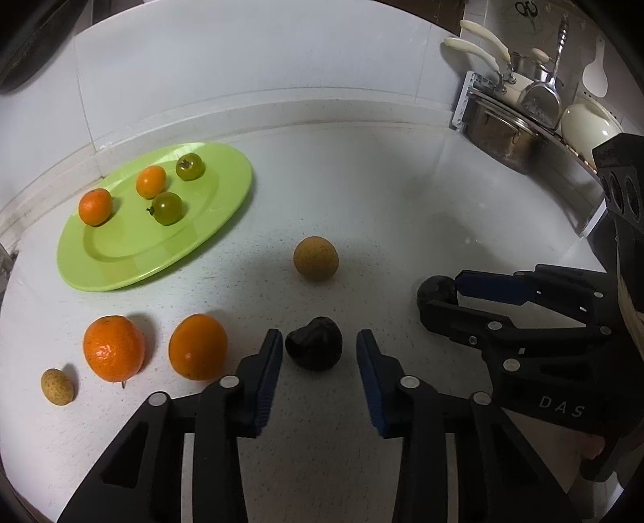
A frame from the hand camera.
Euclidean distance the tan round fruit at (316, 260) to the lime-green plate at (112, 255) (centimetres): 17.0
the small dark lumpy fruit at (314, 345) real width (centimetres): 2.6
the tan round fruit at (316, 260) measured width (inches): 1.1
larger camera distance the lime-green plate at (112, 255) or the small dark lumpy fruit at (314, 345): lime-green plate
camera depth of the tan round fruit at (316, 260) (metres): 0.146
